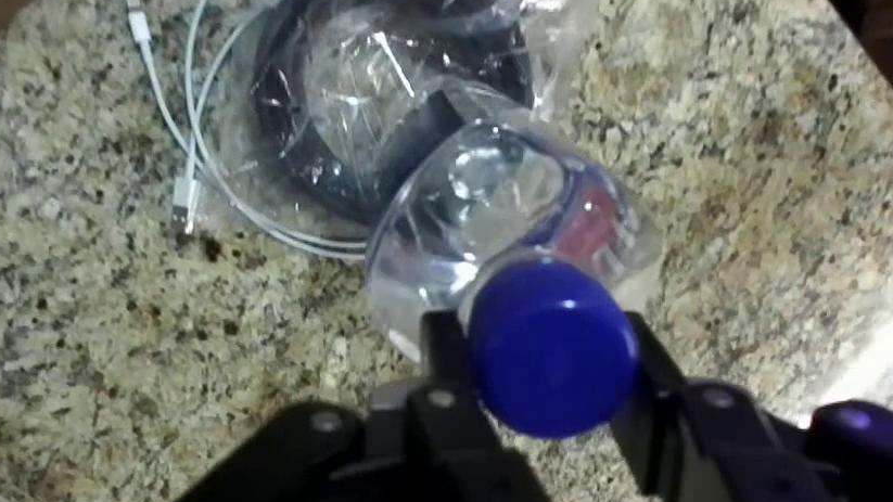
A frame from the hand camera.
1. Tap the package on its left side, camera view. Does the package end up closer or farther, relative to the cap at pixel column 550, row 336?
closer
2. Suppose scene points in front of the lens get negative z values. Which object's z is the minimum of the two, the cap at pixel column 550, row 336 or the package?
the package
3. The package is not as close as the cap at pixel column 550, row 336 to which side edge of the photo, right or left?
right
